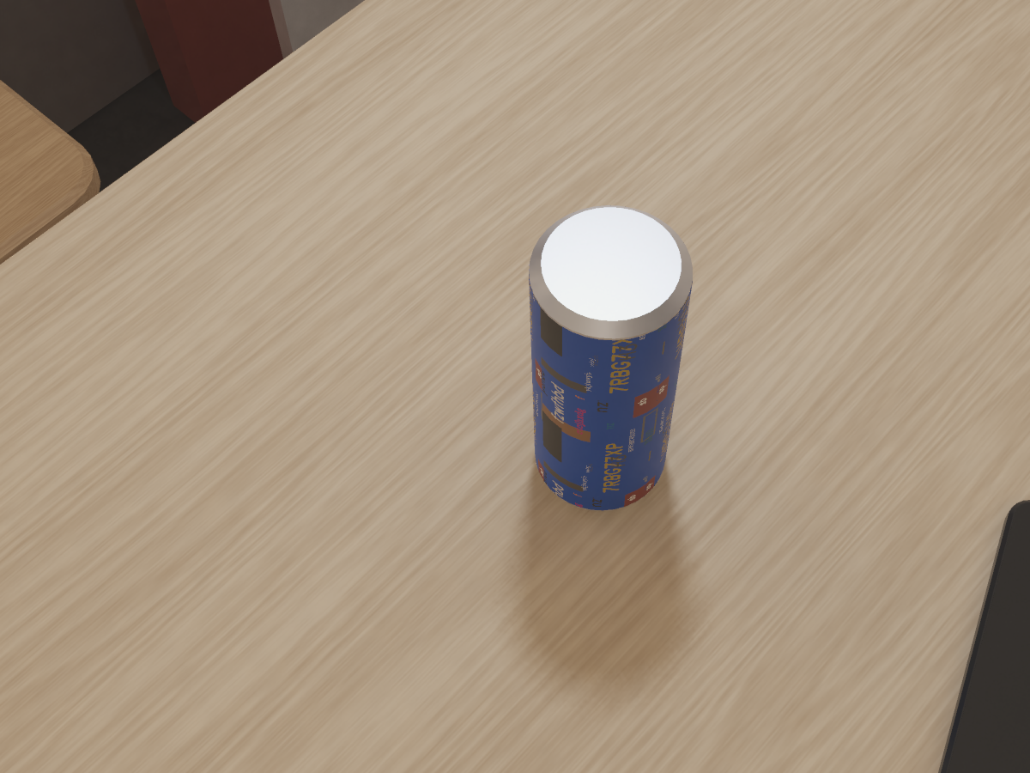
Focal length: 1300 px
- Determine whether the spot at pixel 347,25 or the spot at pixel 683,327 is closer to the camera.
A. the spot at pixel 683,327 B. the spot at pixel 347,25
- A
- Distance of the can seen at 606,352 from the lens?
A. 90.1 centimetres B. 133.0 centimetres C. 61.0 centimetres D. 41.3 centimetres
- D
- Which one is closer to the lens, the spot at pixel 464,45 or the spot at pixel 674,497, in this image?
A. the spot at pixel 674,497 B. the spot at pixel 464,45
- A
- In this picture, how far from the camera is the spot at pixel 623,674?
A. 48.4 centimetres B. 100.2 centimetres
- A
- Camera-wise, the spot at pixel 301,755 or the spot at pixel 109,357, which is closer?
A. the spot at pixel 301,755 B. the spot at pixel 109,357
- A
